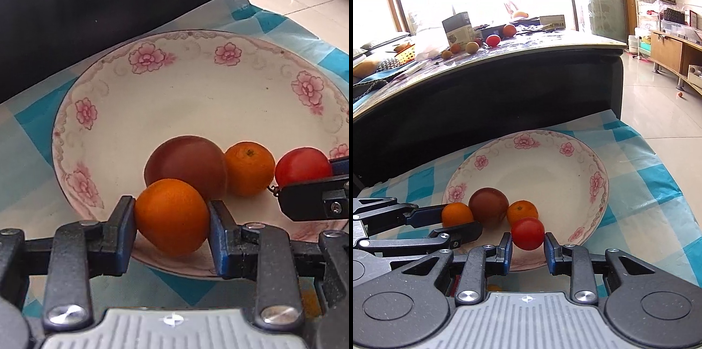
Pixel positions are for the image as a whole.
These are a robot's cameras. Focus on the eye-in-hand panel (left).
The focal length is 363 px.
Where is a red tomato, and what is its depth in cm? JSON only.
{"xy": [302, 167], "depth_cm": 16.8}
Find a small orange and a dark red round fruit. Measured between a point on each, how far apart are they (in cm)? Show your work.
Small orange: at (250, 168), depth ≈ 18.7 cm
Dark red round fruit: at (187, 163), depth ≈ 17.0 cm
Difference across the image ≈ 3.5 cm
Depth difference = 18.7 - 17.0 = 1.7 cm
Total distance = √(difference across the image² + depth difference²) = √(3.5² + 1.7²) = 3.9 cm
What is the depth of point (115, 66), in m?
0.241
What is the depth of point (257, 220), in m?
0.187
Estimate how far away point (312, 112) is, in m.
0.231
